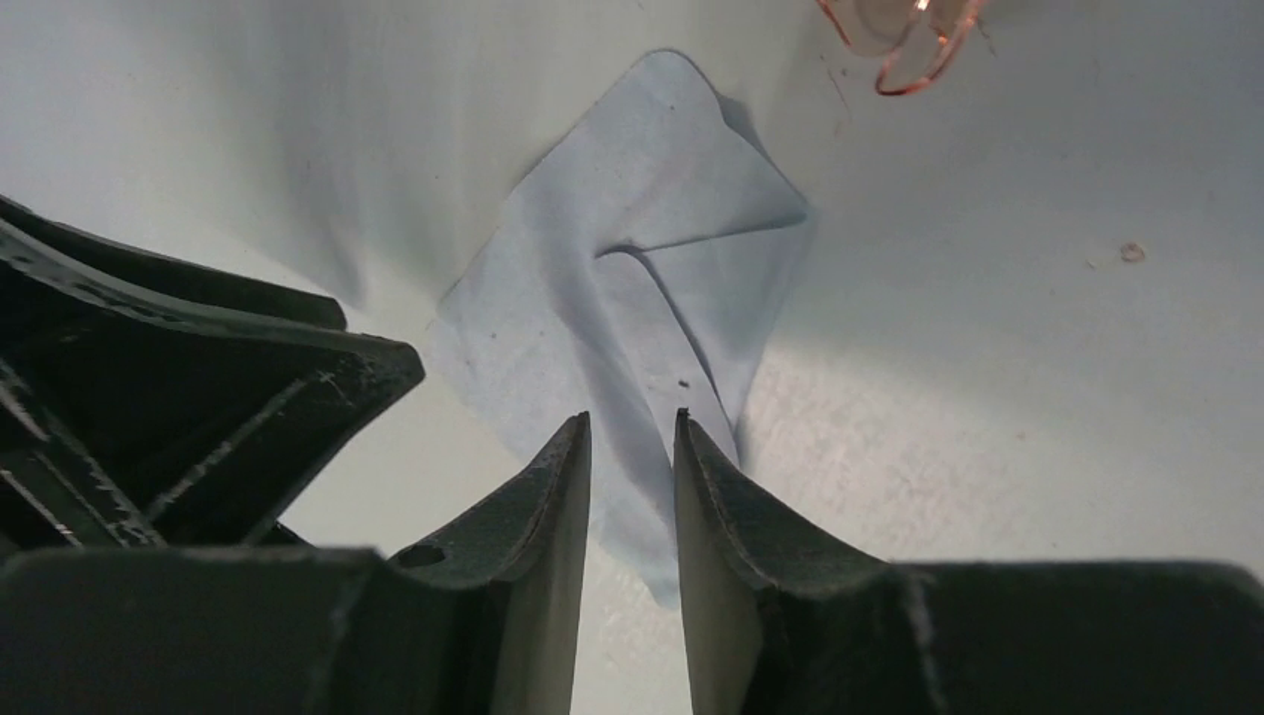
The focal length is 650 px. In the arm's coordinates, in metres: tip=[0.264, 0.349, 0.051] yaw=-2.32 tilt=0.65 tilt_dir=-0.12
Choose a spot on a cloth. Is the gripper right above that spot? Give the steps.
Cloth: at (607, 312)
Spot straight below the gripper: (687, 371)
Gap right in the picture: about -0.025 m
Gap up in the picture: about 0.015 m
Picture right, in the arm's axes = (cos(yaw), sin(yaw)) = (cos(-2.32), sin(-2.32)) = (-0.681, -0.732)
Picture up, in the arm's axes = (-sin(yaw), cos(yaw)) = (0.732, -0.681)
Move = gap right * picture right + gap up * picture up = -0.025 * (-0.681, -0.732) + 0.015 * (0.732, -0.681) = (0.028, 0.008) m
New position = tip + move = (0.264, 0.349) + (0.028, 0.008) = (0.292, 0.357) m
Distance to move = sqrt(0.028^2 + 0.008^2) = 0.029 m
Lined up (within 0.02 m)? 0.029 >= 0.02, so no
